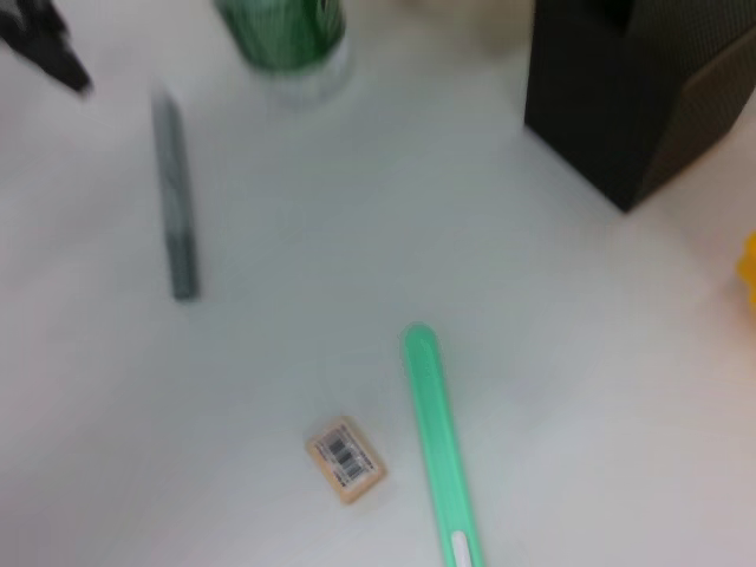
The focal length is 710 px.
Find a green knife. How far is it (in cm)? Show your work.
Position in the image: (457, 532)
Endpoints: (424, 450), (456, 444)
Size in pixels = sqrt((456 - 424)**2 + (450 - 444)**2) = 33 px
Physical size ~ 1.4 cm
Depth = focal length * physical size / size in pixels = 710 * 1.4 / 33 = 30.1 cm
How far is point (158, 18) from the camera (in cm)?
43.1
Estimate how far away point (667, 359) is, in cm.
31.5
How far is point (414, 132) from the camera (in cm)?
37.5
